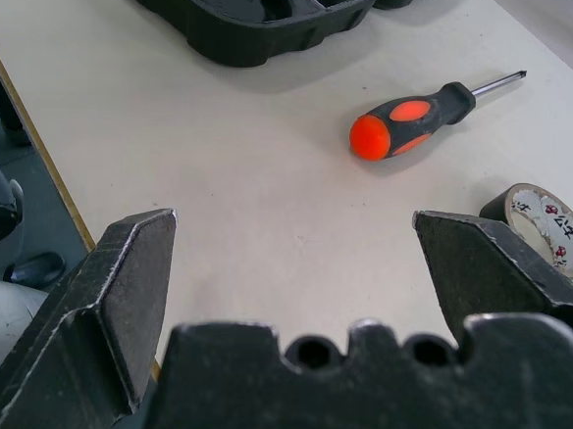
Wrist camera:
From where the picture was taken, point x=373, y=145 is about 9.7 inches away.
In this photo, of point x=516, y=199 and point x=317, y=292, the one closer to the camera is point x=317, y=292.
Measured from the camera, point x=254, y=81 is 10.4 inches away.
